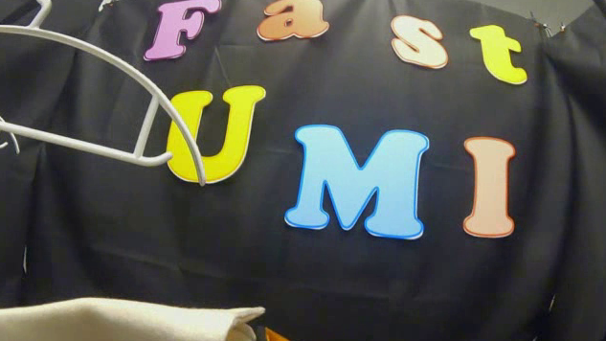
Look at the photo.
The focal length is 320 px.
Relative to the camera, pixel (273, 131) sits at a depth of 815 mm.
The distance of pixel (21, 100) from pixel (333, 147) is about 1326 mm.
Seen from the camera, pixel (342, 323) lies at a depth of 702 mm.
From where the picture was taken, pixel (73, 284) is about 781 mm away.
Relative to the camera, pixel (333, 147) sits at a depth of 788 mm.
